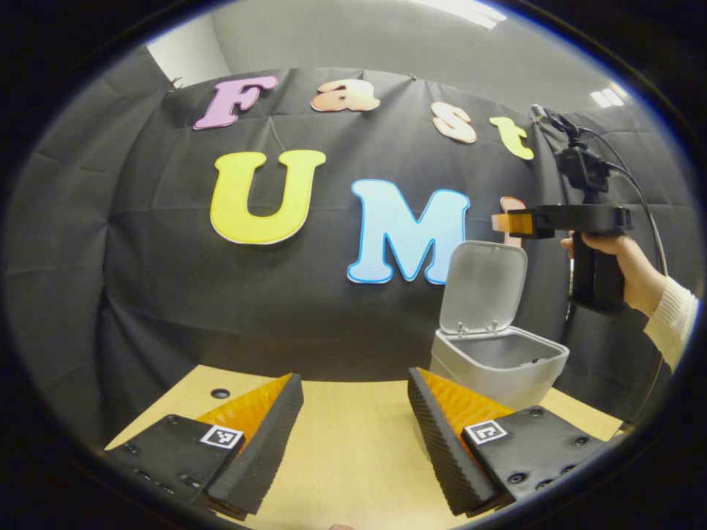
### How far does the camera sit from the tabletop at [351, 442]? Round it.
38 cm

